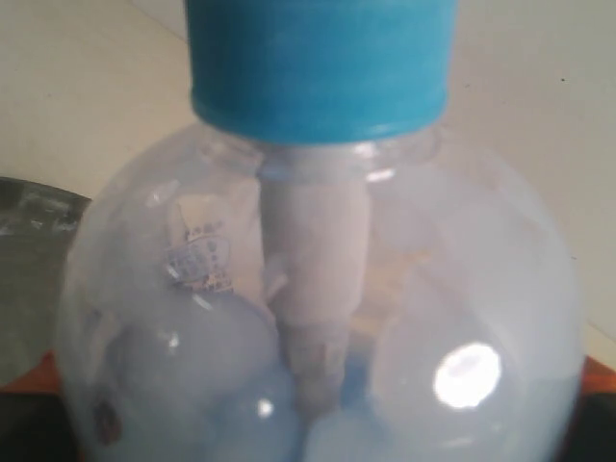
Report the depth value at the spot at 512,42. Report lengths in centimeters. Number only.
38.7
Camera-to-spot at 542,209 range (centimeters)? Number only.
40.8
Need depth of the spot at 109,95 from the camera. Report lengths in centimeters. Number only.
46.3
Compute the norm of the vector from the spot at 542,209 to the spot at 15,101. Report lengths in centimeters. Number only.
45.4
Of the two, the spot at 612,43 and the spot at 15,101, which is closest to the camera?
spot at 612,43
